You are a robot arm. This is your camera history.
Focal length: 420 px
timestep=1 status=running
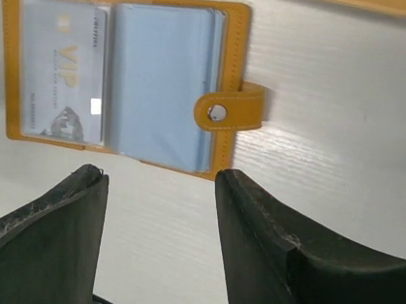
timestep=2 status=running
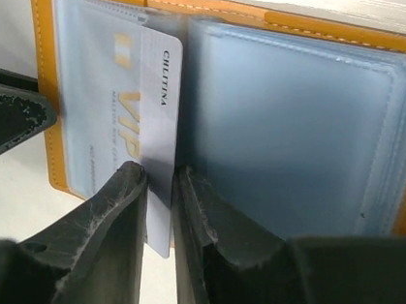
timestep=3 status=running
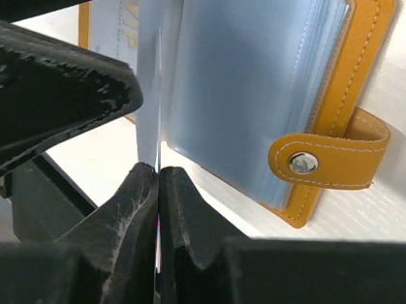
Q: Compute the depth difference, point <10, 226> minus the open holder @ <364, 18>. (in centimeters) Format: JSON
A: {"result_cm": 31.9}
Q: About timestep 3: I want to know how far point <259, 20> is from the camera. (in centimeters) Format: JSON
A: {"result_cm": 15.7}
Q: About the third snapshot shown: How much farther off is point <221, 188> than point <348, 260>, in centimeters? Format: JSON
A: {"result_cm": 18.3}
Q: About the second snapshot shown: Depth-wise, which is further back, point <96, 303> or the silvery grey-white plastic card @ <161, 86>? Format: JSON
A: {"result": "silvery grey-white plastic card @ <161, 86>"}
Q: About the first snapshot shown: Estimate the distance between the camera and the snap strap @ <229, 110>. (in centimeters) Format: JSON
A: {"result_cm": 22.0}
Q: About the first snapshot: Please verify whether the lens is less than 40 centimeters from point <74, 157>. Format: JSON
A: {"result": true}
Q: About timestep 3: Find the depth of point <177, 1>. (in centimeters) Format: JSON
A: {"result_cm": 18.0}
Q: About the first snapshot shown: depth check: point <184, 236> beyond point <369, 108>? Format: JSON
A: {"result": true}
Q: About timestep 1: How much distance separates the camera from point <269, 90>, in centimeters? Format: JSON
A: {"result_cm": 23.3}
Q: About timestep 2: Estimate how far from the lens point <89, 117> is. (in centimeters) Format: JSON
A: {"result_cm": 16.8}
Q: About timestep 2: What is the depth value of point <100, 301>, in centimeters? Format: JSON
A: {"result_cm": 6.5}
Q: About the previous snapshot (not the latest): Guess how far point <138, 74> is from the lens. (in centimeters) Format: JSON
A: {"result_cm": 14.3}
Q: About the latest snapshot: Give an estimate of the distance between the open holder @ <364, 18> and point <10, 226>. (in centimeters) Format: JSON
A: {"result_cm": 43.6}
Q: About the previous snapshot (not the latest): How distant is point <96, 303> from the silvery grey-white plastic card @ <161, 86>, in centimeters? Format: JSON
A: {"result_cm": 8.2}
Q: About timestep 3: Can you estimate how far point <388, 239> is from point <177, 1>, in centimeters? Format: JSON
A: {"result_cm": 13.1}
